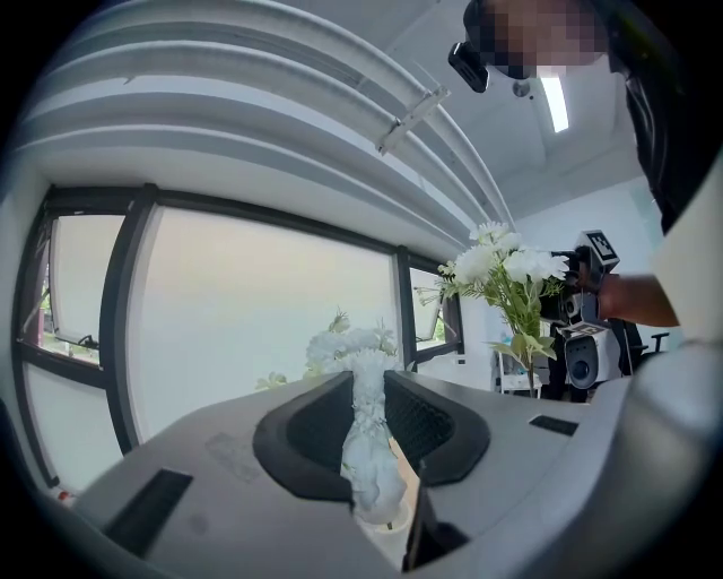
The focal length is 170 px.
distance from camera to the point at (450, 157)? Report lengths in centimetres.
About 69.3 centimetres

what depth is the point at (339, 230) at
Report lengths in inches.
About 39.3 inches

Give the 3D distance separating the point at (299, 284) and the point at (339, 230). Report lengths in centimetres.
About 40.7 centimetres

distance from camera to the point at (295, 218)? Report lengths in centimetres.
About 86.4 centimetres

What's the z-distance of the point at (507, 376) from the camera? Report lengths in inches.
About 40.1 inches

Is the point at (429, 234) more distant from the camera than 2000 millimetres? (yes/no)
No

